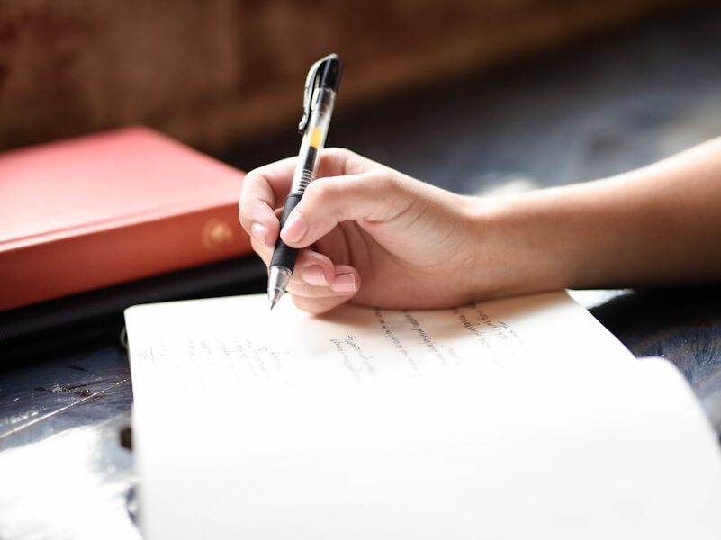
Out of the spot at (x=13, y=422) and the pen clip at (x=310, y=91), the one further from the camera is the pen clip at (x=310, y=91).
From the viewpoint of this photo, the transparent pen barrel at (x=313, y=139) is 0.693m away.
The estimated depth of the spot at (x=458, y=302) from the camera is 0.696m.
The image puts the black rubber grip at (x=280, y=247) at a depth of 0.653m.
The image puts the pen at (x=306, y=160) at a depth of 0.687m.
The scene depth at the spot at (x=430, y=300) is 0.695m.
